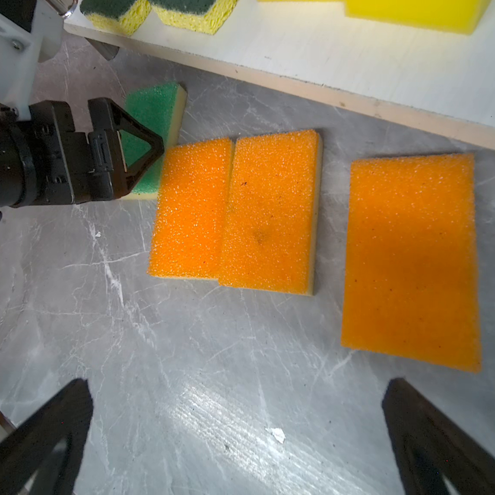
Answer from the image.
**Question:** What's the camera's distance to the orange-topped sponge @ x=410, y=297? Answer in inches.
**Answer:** Roughly 6.6 in from the viewpoint.

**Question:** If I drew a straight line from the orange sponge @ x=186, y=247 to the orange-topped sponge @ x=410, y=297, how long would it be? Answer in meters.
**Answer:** Roughly 0.163 m.

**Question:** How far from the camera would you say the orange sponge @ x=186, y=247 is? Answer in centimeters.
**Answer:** Somewhere near 24.2 cm.

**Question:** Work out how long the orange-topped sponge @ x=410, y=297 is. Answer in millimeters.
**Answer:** Looks like 113 mm.

